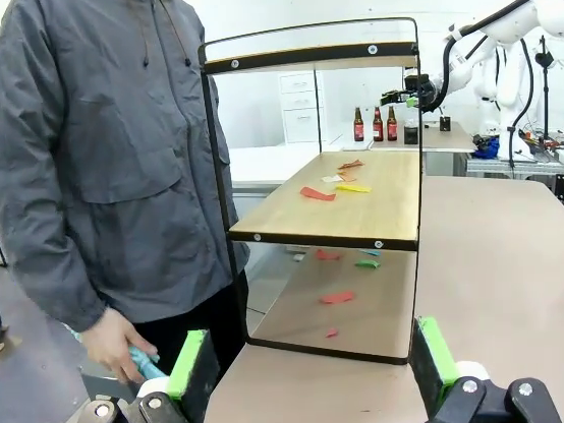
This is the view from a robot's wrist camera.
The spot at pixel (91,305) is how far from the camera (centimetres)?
44.7 cm, roughly.

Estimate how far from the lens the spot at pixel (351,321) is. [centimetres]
Around 47.6 cm.

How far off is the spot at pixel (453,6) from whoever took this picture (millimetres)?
That's 2854 mm.

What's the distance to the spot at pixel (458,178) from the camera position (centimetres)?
That's 98.5 cm.

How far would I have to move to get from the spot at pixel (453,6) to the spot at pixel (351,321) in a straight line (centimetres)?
Looks like 351.2 cm.

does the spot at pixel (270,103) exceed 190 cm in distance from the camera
yes

